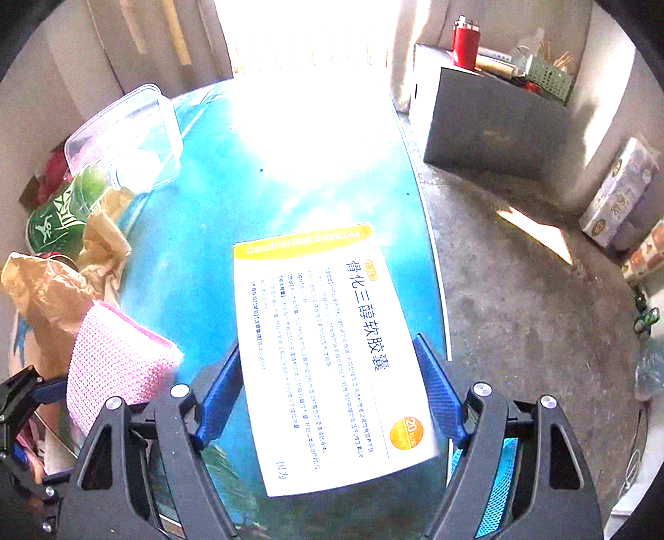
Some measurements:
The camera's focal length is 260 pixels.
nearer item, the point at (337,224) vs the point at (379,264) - The point at (379,264).
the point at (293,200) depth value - 7.2 inches.
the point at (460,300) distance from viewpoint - 24.5 inches.
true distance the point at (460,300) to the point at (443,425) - 24.9 inches.
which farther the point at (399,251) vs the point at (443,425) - The point at (399,251).
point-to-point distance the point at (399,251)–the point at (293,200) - 3.4 inches.
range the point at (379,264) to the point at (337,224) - 2.3 inches.
